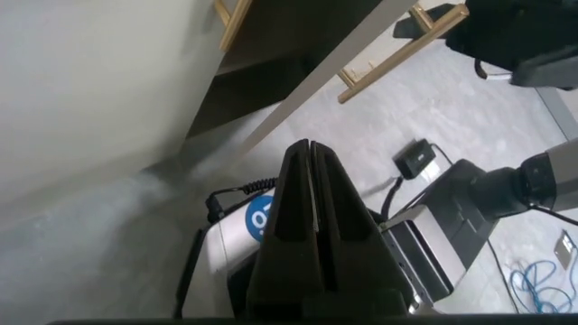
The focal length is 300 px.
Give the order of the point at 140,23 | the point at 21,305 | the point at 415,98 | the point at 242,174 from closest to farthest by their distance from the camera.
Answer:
the point at 140,23
the point at 21,305
the point at 242,174
the point at 415,98

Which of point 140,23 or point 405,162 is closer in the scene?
point 140,23

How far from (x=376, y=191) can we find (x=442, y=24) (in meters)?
0.86

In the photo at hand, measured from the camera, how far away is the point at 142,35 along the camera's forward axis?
0.810ft

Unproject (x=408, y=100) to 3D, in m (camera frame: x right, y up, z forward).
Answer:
(0.508, 0.276, 1.222)

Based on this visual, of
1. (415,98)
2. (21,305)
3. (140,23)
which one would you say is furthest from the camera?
(415,98)

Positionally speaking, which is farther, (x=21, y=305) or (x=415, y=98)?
(x=415, y=98)

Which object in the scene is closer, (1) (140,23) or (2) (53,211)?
(1) (140,23)

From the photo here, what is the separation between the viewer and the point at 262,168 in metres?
0.90

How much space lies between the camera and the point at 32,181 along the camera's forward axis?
39.9 cm

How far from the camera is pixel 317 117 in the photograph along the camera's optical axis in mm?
1011

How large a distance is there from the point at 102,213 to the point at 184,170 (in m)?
0.21

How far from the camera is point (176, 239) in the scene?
73.0 centimetres

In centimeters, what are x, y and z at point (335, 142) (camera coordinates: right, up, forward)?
(16.5, 8.3, 100.1)

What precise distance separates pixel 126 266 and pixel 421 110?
121.8 centimetres

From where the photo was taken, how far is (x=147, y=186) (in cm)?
72.7

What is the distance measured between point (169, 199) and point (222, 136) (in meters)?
0.23

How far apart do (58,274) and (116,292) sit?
0.382 feet

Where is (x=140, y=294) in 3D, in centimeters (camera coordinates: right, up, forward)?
(-33.3, -29.1, 66.4)

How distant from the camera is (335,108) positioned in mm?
1041

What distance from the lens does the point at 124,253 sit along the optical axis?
0.67 m

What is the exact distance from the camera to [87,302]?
0.61m

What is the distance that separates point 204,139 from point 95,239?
357 mm
